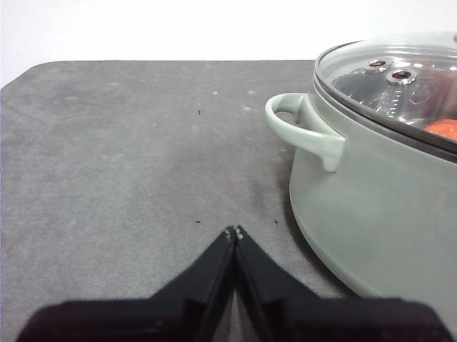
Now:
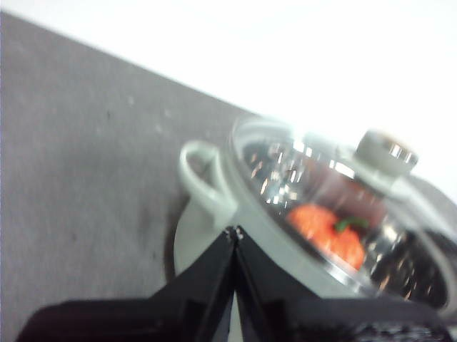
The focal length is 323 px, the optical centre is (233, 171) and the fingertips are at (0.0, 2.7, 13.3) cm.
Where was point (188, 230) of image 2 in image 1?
[300, 186]
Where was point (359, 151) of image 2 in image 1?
out of view
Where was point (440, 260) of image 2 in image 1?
out of view
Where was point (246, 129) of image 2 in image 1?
[331, 59]
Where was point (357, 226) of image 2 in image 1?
out of view
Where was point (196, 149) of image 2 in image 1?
[280, 99]
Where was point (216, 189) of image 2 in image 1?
[316, 129]
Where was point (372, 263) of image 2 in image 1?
out of view
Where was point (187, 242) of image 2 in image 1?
[303, 198]
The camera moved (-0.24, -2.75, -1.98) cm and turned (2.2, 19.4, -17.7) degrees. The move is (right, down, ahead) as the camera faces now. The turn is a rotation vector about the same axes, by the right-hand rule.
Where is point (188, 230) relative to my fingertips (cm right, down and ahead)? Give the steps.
Same point in image 1: (300, 186)
Lens distortion: small
With the camera's turn undone = (300, 186) rotated by (-2.2, -19.4, 17.7) degrees = (182, 201)
Shift in y = 201 - 230 = -29 px
Pixels from centre = 201 - 171 = 30 px
Depth = (focal length * move down - pixels from centre * move ahead) / shift = (323 * (-2.75) - 30 * (-1.98)) / (-29) = (-888.25 - (-59.4)) / (-29) = -828.85 / (-29) = 28.6 cm
Right of the camera = (x - centre x) * depth / focal length = (188 - 233) * 28.6 / 323 = -4.0 cm
Down from the camera = (y - centre y) * depth / focal length = (230 - 171) * 28.6 / 323 = 5.2 cm
Offset = (right, down, depth) - fingertips = (-4.0, 5.2, 28.6) - (0.0, 2.7, 13.3) = (-4.0, 2.5, 15.3) cm
Between the fingers? no
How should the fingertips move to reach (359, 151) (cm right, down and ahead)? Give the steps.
Same point in image 1: out of view, so can't triangulate
Depth by eye: about 26.4 cm
Right of the camera = (x - centre x) * depth / focal length = (359 - 233) * 26.4 / 323 = 10.3 cm
Down from the camera = (y - centre y) * depth / focal length = (151 - 171) * 26.4 / 323 = -1.6 cm
Offset = (right, down, depth) - fingertips = (10.3, -1.6, 26.4) - (0.0, 2.7, 13.3) = (10.3, -4.3, 13.1) cm
Between the fingers? no
